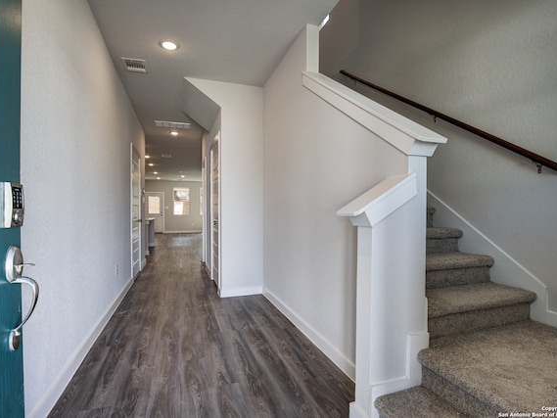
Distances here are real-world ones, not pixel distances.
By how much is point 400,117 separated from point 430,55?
4.98 ft

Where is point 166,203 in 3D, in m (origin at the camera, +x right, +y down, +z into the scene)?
(-5.28, -0.28, 13.13)

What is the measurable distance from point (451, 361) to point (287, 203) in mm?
1806

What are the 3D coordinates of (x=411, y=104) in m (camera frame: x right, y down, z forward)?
(1.19, -0.94, 2.56)

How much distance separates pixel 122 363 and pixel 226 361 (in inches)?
28.3

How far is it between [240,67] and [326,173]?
1735 millimetres

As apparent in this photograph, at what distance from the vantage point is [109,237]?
2741 millimetres

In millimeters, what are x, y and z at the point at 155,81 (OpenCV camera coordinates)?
(-1482, -1526, 3329)

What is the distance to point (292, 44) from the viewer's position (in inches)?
104

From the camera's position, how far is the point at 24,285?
1306 mm

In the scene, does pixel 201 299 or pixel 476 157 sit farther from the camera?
pixel 201 299

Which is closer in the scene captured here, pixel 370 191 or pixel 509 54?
pixel 370 191

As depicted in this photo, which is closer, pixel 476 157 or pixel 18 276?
pixel 18 276

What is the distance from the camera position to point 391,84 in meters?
3.04

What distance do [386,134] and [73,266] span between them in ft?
6.88

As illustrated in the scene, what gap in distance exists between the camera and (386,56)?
310 cm

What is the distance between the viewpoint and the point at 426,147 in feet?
4.59

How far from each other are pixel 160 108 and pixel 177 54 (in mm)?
1649

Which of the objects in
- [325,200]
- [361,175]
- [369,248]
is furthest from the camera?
[325,200]

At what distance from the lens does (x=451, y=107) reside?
2.36m

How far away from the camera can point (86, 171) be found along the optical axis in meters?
2.07

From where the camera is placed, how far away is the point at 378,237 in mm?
1329

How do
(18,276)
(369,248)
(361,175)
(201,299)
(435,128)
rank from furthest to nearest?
(201,299) → (435,128) → (361,175) → (369,248) → (18,276)
